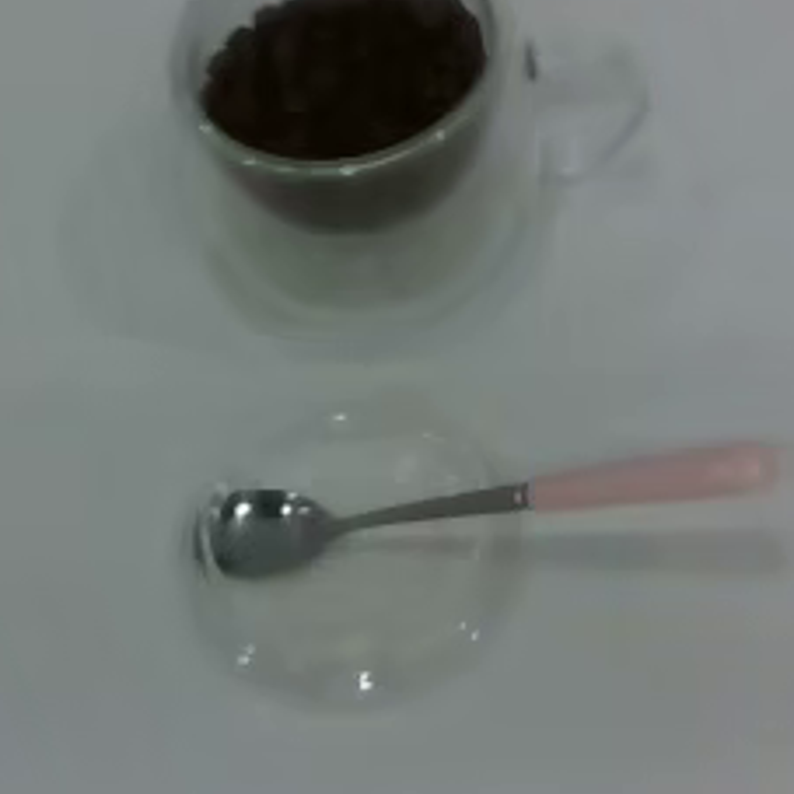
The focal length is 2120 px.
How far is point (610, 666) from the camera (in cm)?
52.0
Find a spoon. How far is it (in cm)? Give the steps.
Position in the image: (257, 529)
Edge pixels: (196, 538), (771, 484)
Size in the image = sqrt((771 - 196)^2 + (538 - 484)^2) = 578 px
True size ≈ 14.8 cm
Depth = focal length * true size / size in the image = 2120 * 14.8 / 578 = 54.3 cm
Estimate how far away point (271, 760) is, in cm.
52.4
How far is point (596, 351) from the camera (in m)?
0.567
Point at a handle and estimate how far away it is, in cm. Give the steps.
Position in the image: (715, 470)
Edge pixels: (529, 499), (778, 463)
Size in the image = sqrt((778 - 529)^2 + (499 - 463)^2) = 252 px
True size ≈ 6.1 cm
Depth = focal length * true size / size in the image = 2120 * 6.1 / 252 = 51.3 cm
